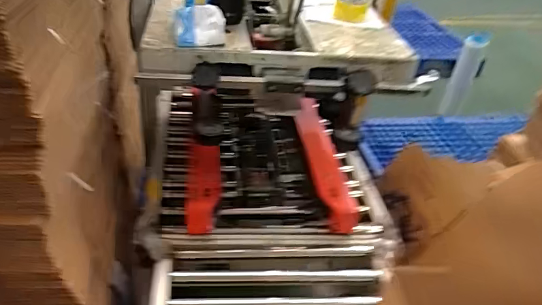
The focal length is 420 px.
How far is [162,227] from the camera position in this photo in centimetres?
112.7

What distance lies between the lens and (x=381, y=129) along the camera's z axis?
2.404 m

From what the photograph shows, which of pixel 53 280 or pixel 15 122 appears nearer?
pixel 15 122

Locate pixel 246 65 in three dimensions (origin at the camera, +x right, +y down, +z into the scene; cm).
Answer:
(-6.3, -21.5, 102.3)

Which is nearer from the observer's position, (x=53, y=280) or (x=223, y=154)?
(x=53, y=280)

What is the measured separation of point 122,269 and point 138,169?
0.420 m

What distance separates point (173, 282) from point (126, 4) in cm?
83.0

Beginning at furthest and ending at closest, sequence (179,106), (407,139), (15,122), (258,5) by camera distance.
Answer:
(407,139), (179,106), (258,5), (15,122)

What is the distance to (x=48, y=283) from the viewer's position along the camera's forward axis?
90.5cm

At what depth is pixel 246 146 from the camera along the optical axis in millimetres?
1568

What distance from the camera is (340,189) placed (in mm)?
1223

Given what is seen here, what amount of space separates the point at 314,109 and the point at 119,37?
0.698 m

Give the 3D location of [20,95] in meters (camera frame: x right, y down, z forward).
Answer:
(-0.408, -0.093, 0.643)

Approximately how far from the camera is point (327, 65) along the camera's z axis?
106.9 cm

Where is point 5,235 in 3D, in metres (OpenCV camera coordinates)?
(-0.533, 0.168, 0.799)

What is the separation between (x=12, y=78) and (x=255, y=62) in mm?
551

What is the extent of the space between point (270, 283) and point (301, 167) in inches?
18.61

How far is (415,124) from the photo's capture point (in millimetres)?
2361

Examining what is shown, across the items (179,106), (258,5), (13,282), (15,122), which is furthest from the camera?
(179,106)

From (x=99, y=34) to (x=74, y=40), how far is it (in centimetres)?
10.5

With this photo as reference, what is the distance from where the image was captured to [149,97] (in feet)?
4.957

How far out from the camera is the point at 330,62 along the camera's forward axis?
106.4cm

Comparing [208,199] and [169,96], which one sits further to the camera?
[169,96]
